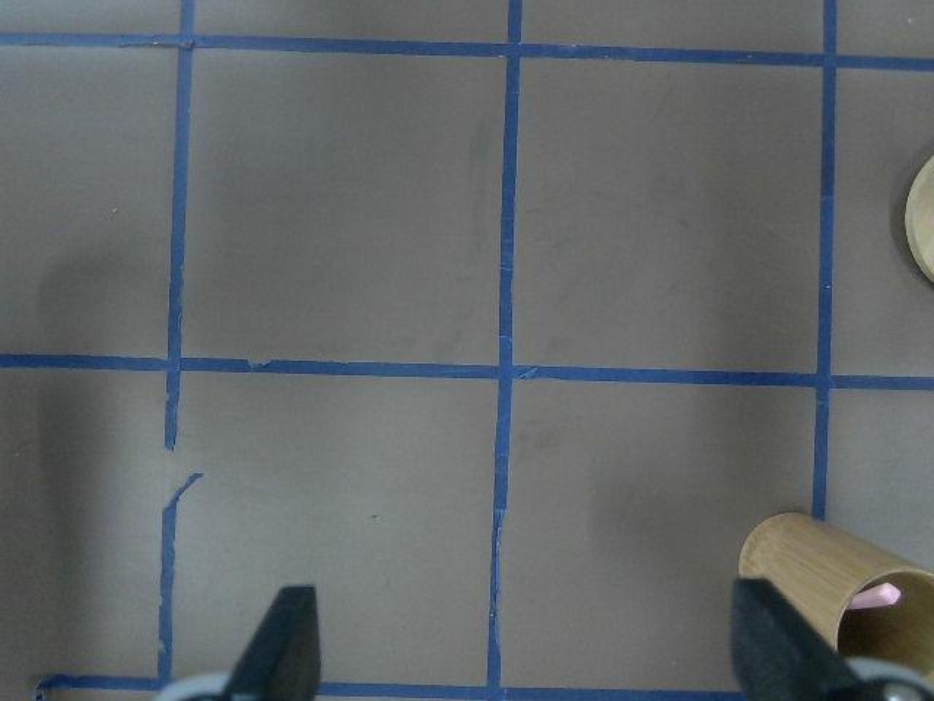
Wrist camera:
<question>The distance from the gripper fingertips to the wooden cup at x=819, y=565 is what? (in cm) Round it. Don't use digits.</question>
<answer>Thirty-three centimetres</answer>
